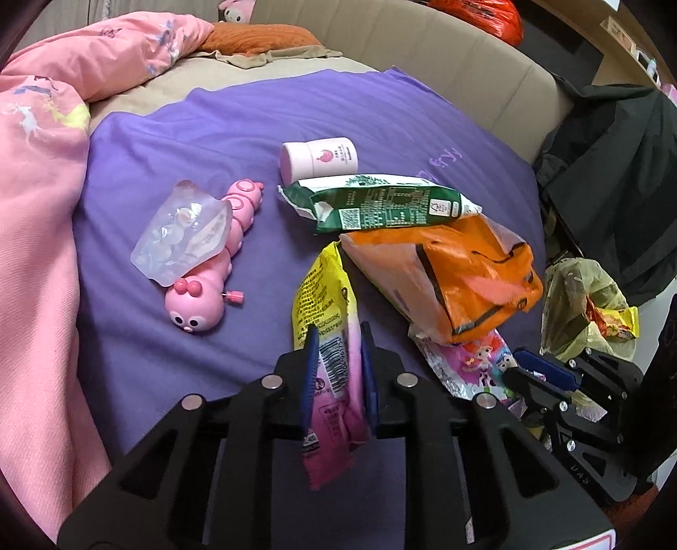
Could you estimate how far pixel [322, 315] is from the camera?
121 millimeters
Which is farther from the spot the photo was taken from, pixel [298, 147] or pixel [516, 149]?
pixel [516, 149]
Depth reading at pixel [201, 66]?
436 millimeters
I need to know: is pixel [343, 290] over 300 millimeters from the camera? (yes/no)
no
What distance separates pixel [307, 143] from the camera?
226 millimeters
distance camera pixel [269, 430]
60 millimeters
